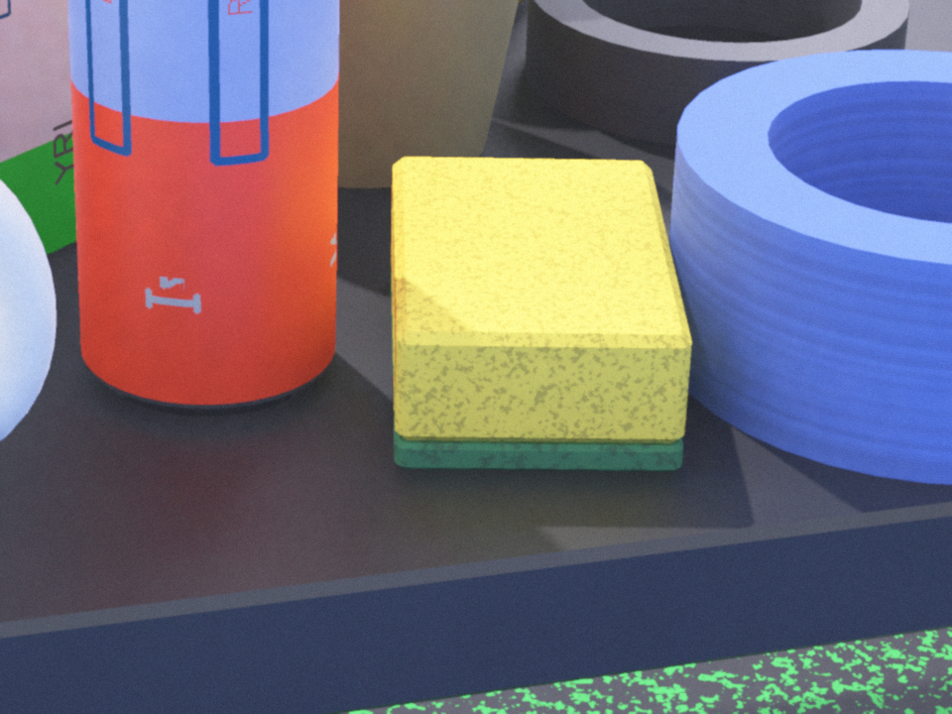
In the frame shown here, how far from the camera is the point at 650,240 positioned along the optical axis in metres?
0.557

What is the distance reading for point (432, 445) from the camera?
1.730ft

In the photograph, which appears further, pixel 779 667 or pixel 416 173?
pixel 779 667

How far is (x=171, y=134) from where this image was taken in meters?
0.513

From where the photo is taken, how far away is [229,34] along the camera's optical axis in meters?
0.504

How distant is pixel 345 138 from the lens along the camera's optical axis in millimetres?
641

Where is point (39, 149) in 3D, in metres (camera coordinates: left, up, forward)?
(0.097, 0.046, 0.596)

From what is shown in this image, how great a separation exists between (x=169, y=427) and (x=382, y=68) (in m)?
0.127

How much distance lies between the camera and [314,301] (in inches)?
21.42

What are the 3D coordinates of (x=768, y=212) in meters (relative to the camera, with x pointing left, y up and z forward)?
(-0.057, 0.028, 0.528)

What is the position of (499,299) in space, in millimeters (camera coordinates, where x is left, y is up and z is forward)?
(-5, 11, 530)

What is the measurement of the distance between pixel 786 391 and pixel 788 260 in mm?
28

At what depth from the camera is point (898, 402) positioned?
0.525m

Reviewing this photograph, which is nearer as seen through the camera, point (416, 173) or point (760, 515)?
point (760, 515)

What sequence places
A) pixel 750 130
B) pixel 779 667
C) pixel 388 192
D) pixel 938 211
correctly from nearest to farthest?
pixel 750 130
pixel 938 211
pixel 388 192
pixel 779 667

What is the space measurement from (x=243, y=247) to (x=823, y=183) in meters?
0.144

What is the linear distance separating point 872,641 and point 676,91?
1.054m

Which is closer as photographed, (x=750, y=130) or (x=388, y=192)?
(x=750, y=130)

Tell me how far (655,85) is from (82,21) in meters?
0.200

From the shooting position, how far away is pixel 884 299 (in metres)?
0.517

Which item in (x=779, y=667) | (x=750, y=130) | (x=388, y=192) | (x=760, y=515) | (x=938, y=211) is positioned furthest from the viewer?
(x=779, y=667)

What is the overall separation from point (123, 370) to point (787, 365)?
0.438ft

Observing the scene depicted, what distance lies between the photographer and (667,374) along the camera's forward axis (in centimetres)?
52.1
